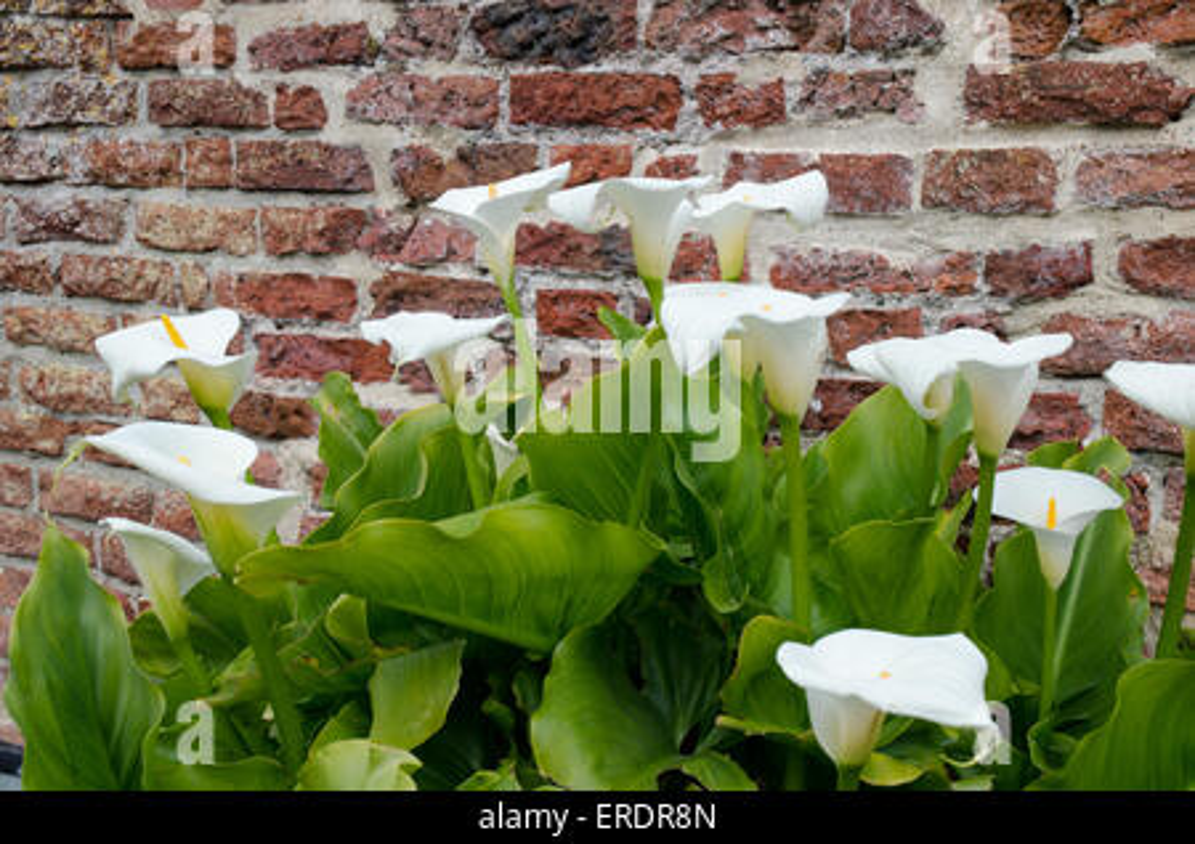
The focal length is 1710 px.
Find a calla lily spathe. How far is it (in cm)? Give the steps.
Location: (885, 686)
Edges: (792, 680), (981, 686)
Size in pixels = sqrt((981 - 792)**2 + (686 - 680)**2) = 189 px
Real size ~ 13.9 cm
Depth = focal length * real size / size in pixels = 1710 * 13.9 / 189 = 125.8 cm
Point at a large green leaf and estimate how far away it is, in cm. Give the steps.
Location: (479, 571)
Edges: (245, 566), (638, 571)
Size in pixels = sqrt((638 - 245)**2 + (571 - 566)**2) = 393 px
Real size ~ 33.5 cm
Depth = focal length * real size / size in pixels = 1710 * 33.5 / 393 = 145.8 cm
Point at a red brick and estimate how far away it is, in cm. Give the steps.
Location: (596, 102)
Edges: (511, 99), (681, 102)
Size in pixels = sqrt((681 - 511)**2 + (102 - 99)**2) = 170 px
Real size ~ 23.5 cm
Depth = focal length * real size / size in pixels = 1710 * 23.5 / 170 = 236.4 cm
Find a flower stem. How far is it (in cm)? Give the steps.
Location: (797, 524)
Edges: (787, 415), (808, 633)
Size in pixels = sqrt((808 - 787)**2 + (633 - 415)**2) = 219 px
Real size ~ 19.2 cm
Depth = focal length * real size / size in pixels = 1710 * 19.2 / 219 = 149.9 cm
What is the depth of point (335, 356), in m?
2.640
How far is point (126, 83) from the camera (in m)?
2.754
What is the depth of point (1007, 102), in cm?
211.1
